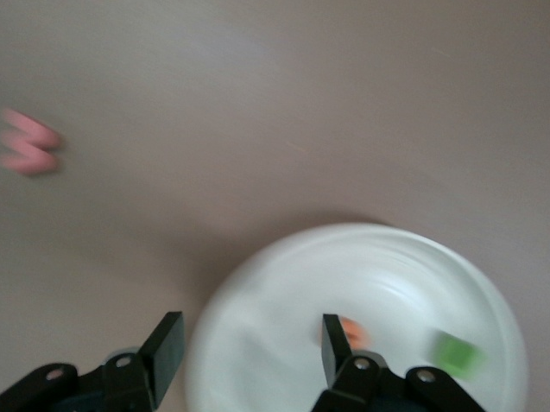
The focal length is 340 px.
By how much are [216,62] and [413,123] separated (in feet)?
0.427

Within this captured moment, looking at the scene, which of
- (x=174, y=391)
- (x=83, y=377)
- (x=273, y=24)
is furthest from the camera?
(x=174, y=391)

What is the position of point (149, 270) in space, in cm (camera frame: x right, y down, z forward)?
(-8.2, 4.2, 21.8)

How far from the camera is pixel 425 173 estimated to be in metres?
0.216

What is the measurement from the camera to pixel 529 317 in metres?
0.226

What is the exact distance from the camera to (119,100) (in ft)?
0.684

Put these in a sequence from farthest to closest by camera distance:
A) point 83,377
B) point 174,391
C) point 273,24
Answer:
point 174,391
point 273,24
point 83,377

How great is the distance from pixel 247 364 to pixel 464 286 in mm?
147

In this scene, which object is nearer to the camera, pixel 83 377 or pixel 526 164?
pixel 83 377

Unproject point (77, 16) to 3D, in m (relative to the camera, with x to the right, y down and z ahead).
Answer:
(-0.121, -0.116, 0.204)

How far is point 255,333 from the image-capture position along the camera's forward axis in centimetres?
21.6

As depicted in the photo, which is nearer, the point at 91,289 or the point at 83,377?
the point at 83,377

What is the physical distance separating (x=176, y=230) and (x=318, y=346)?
4.73 inches

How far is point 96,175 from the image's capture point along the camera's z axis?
0.213m

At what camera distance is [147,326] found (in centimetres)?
22.2

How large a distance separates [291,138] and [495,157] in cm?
13.4

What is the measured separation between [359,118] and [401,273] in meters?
0.102

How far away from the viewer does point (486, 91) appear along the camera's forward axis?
21.1cm

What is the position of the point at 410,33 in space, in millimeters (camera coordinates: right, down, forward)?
(85, -108, 207)

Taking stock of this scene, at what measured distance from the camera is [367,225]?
20.0 centimetres

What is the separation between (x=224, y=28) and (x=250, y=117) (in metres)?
0.056

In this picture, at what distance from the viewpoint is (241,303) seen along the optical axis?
20.9cm

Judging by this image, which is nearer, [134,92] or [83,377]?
[83,377]
